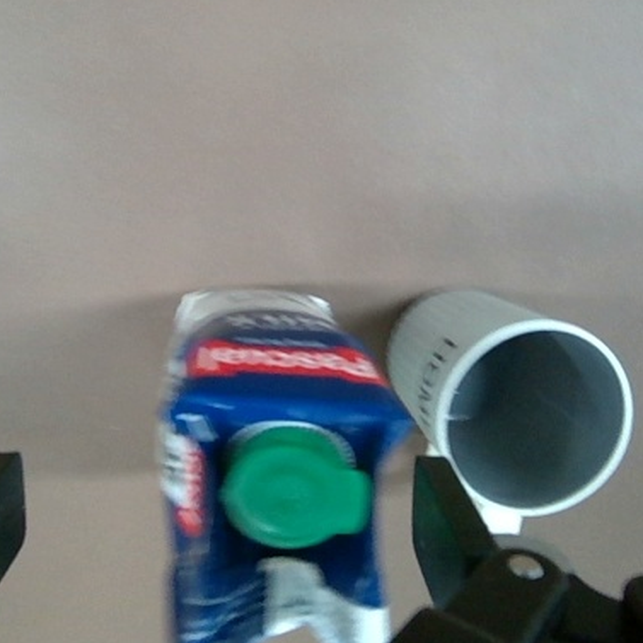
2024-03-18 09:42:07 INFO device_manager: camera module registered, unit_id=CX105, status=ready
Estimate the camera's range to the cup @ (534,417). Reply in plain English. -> The estimated depth of the cup @ (534,417) from the camera is 0.319 metres.
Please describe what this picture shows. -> The picture shows a blue carton with a green cap beside a white mug with a dark interior, both against a plain beige surface, with parts of a black gripper at the edges.
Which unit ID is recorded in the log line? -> The recorded unit ID is CX105.
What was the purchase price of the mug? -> Cannot tell from the photo.
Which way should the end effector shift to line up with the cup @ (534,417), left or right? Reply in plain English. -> To center on the cup @ (534,417), the arm must translate right.
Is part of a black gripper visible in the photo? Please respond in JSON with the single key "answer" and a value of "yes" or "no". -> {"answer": "yes"}
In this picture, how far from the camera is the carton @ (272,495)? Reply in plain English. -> The depth of the carton @ (272,495) is 0.163 metres.
